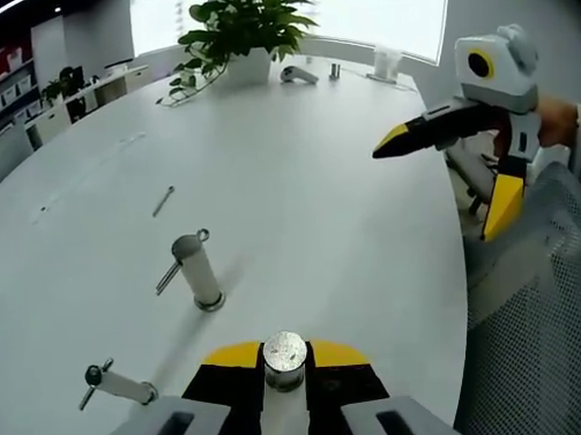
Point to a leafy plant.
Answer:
(240, 23)

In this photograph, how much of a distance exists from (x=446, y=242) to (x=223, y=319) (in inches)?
9.50

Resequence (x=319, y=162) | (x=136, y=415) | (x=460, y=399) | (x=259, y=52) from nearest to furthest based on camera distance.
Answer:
(x=136, y=415)
(x=460, y=399)
(x=319, y=162)
(x=259, y=52)

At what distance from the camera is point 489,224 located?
0.111m

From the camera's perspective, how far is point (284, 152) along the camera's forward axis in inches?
13.81

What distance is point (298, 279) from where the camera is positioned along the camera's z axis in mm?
196

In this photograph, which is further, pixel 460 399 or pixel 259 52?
pixel 259 52

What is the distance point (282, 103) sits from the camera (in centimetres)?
54.3

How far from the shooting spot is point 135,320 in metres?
0.156

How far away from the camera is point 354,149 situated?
0.374 meters

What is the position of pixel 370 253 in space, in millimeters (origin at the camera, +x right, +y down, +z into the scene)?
(75, 33, 221)

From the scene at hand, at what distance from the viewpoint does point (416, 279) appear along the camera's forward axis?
0.199m

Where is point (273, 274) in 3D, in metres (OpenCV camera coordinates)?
(-0.014, 0.047, 0.200)

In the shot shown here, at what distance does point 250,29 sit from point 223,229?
600 mm

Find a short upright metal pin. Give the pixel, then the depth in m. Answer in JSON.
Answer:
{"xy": [285, 357], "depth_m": 0.093}

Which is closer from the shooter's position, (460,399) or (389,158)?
(460,399)

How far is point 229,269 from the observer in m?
0.201

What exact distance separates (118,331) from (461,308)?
0.990ft

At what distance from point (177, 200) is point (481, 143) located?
161.8cm
